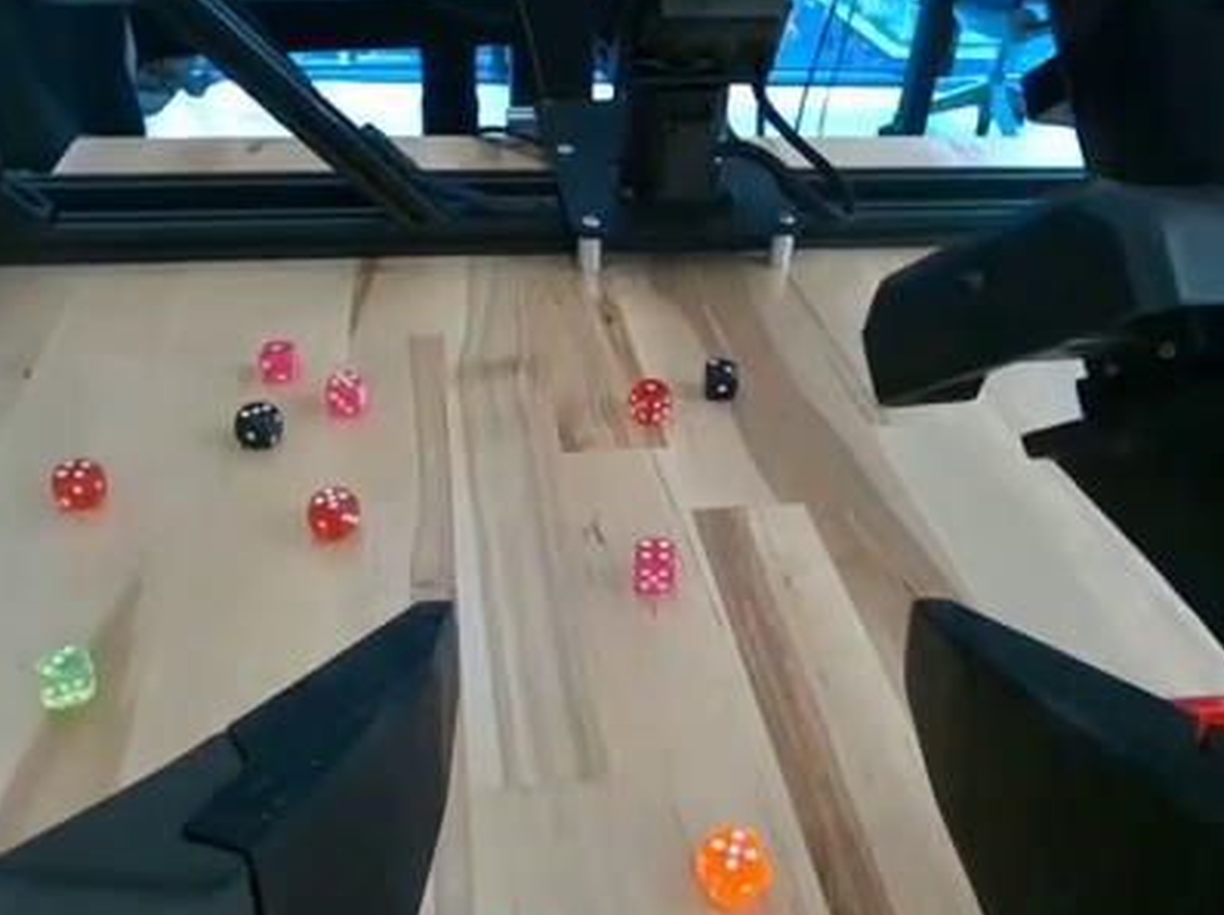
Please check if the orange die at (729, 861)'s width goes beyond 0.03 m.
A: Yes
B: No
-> B
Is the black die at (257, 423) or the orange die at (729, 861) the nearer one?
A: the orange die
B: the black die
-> A
